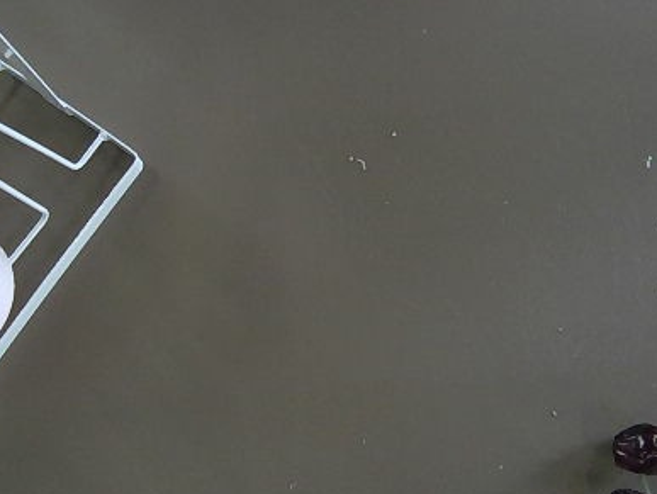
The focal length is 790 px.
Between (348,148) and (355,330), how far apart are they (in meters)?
0.11

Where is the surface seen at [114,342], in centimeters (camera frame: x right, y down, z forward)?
(-12.0, 5.4, 43.9)

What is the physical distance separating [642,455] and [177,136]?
1.008 ft

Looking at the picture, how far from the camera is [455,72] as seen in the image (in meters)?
0.47

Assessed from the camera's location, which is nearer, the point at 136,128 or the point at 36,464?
the point at 36,464

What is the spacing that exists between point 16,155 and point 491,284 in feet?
0.94

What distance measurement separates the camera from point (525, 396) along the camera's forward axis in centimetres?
43.9

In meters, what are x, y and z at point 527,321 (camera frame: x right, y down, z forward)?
(0.110, 0.042, 0.447)

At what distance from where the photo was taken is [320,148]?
0.46 m

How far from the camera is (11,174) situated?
0.45 m

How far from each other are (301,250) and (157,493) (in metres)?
0.15

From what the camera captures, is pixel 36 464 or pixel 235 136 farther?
pixel 235 136

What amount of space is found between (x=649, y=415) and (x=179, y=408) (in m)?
0.26

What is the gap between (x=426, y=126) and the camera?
46.7 cm

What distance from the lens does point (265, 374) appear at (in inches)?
17.24

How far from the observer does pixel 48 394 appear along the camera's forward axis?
43.3 cm

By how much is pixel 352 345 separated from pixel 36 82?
0.23m

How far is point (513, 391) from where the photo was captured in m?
0.44

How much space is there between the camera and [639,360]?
444 millimetres

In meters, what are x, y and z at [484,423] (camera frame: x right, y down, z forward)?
(0.085, 0.096, 0.436)
